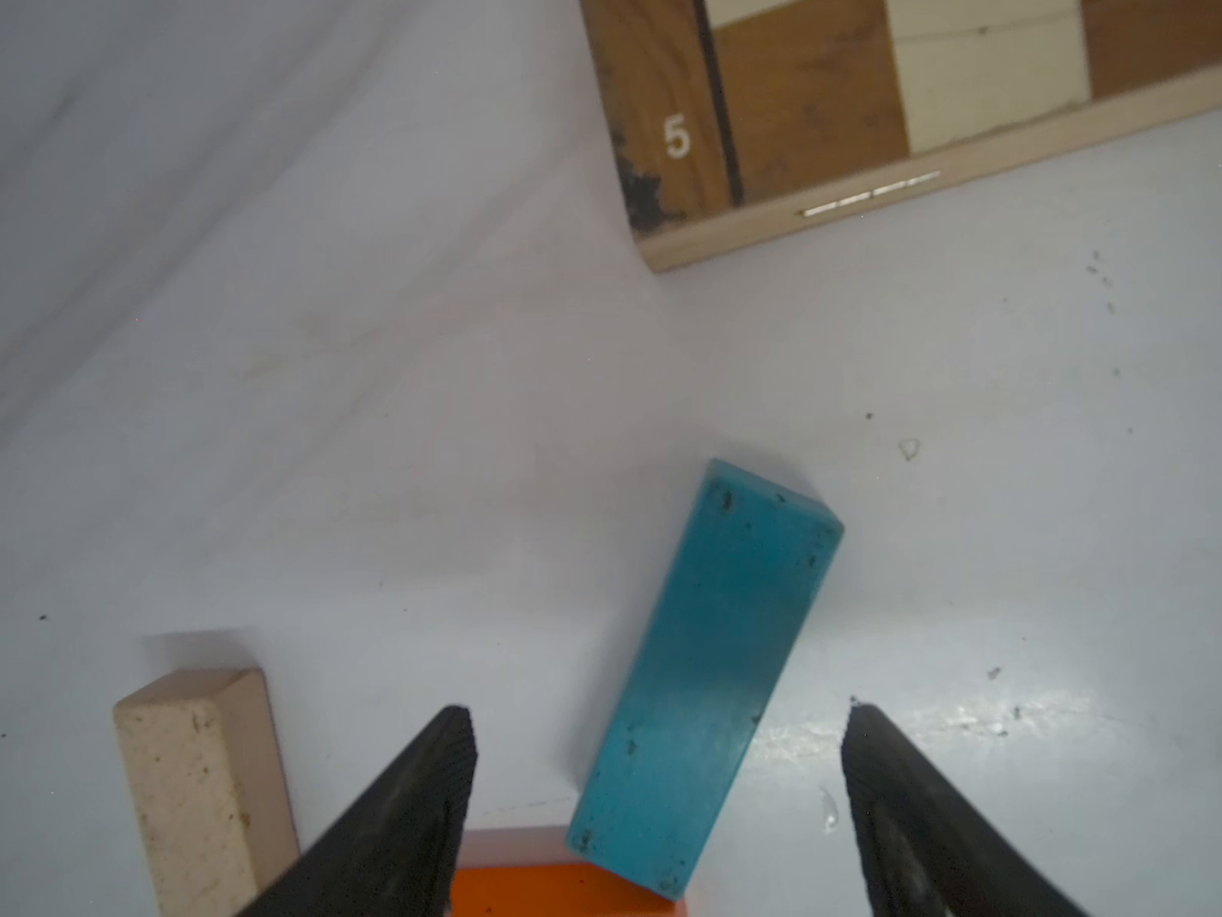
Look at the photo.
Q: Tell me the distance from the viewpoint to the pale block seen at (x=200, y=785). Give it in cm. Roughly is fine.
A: 13 cm.
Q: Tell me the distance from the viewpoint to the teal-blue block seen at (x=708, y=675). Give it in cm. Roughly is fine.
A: 11 cm.
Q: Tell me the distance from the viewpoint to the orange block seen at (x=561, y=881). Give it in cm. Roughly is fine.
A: 13 cm.
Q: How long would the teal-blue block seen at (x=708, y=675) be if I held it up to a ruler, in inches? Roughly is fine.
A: 4 in.
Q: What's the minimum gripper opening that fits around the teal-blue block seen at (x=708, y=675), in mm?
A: 29 mm.
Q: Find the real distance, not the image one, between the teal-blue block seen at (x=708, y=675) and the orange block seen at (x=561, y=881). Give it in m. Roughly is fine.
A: 0.07 m.
